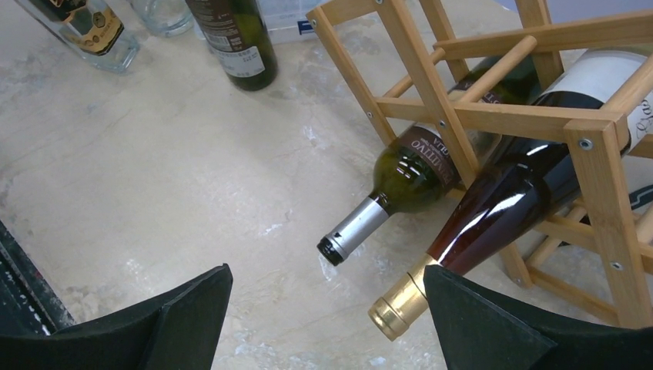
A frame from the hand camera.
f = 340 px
Using the green wine bottle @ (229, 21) as the anchor, say whether the wine rack @ (592, 130) is right or left of it in the image.
Answer: right
Which way does the green wine bottle have to go in the picture to reach the wine rack @ (592, 130)? Up or down?
Answer: down
Does moving the green wine bottle to where the wine rack @ (592, 130) is mean moving it farther from the camera or closer to the camera?
Answer: closer
